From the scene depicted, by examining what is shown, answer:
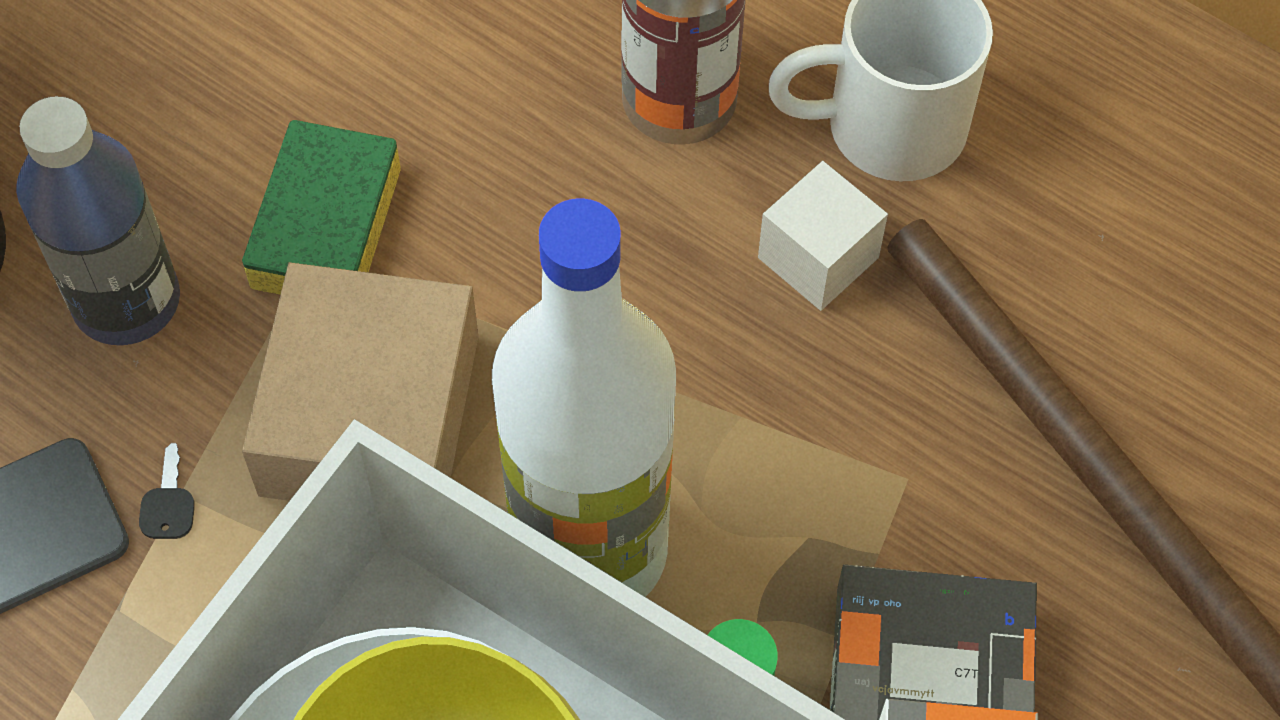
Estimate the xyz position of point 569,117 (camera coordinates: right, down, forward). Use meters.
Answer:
(-0.038, -0.131, 1.192)

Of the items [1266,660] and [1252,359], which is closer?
[1266,660]

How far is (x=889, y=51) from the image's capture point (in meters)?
1.19

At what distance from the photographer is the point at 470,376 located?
3.671ft

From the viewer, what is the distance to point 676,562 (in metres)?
1.07

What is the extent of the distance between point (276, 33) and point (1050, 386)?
46.3 centimetres

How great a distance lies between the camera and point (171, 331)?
44.53 inches

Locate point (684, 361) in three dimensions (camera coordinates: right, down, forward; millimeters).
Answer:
(23, 1, 1125)

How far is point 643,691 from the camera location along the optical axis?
1020 mm

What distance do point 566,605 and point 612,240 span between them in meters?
0.23

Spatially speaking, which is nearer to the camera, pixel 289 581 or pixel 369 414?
pixel 289 581

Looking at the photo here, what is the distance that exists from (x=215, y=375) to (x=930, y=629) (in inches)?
14.98

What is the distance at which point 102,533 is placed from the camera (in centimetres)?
107.1

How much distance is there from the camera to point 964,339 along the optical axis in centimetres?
111.8

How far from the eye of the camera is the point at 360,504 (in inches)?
40.02

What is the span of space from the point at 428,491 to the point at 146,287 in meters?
0.22

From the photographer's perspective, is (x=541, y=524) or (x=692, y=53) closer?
(x=541, y=524)
